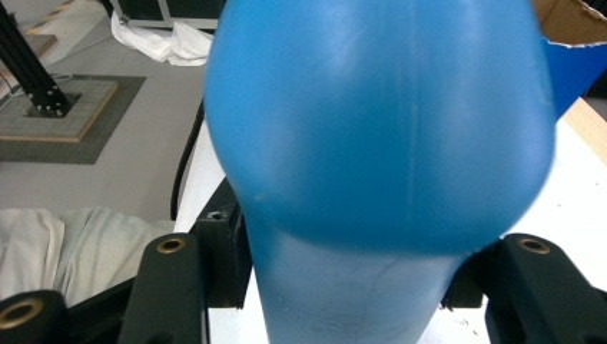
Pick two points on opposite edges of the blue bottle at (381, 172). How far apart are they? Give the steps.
Physical span ≈ 5.0 cm
Edges: (226, 172), (546, 172)
Span in pixels = 546 - 226 = 320 px
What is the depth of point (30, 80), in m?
1.264
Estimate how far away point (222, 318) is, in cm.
25.2
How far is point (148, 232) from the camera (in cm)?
44.7
